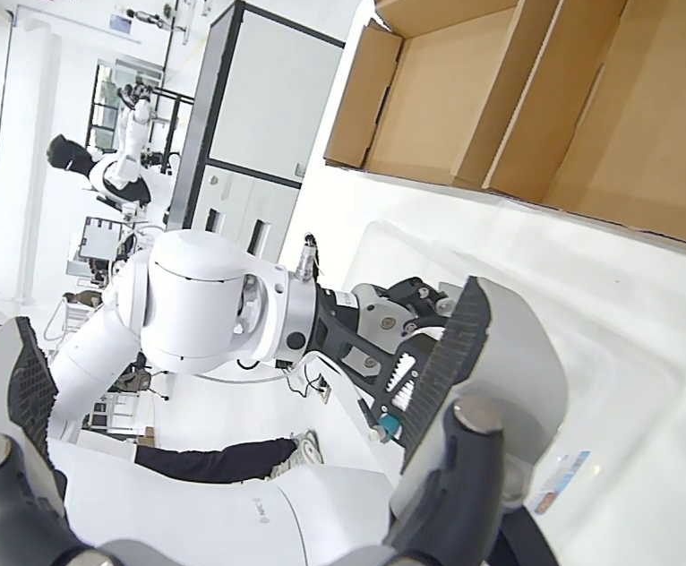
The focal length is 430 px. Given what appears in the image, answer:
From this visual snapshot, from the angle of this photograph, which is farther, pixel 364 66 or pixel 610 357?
pixel 364 66

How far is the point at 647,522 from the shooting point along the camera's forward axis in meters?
0.316

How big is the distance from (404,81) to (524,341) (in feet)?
2.169

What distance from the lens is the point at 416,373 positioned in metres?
0.266

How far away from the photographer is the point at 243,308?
1.089ft

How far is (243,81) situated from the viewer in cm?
100.7

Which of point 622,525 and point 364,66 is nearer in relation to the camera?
point 622,525

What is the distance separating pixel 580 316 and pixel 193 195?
35.41 inches

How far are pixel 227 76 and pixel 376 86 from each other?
0.473 m

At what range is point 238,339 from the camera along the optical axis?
33.5cm

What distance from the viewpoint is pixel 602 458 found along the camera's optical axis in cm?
35.1

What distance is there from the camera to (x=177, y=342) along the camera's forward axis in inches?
12.03

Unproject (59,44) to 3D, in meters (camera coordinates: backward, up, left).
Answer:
(-4.908, 3.088, 3.608)

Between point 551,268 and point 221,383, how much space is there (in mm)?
3460

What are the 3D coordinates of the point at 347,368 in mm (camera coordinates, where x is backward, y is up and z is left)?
(-305, -61, 1)

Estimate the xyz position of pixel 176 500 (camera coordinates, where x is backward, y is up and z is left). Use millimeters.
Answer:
(-432, -238, 181)

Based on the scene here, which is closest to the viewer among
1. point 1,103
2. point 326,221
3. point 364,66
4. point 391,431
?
point 391,431

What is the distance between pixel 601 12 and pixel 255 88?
2.650 ft

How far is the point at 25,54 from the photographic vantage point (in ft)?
15.694

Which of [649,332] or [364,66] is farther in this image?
[364,66]

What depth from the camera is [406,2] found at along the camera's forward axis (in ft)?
1.985

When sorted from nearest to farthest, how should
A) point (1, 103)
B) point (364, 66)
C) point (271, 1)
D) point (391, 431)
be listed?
point (391, 431)
point (364, 66)
point (271, 1)
point (1, 103)

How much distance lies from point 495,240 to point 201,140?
2.584ft
